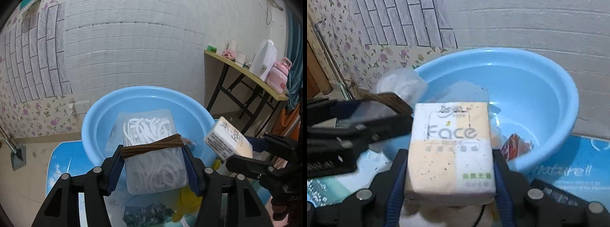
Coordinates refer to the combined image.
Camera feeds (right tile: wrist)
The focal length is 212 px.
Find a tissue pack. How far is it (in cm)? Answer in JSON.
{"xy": [450, 145], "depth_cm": 11.3}
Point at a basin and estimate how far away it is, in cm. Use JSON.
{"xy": [555, 87], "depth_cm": 25.6}
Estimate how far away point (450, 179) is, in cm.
10.1
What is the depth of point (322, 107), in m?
0.178
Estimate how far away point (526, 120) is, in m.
0.313
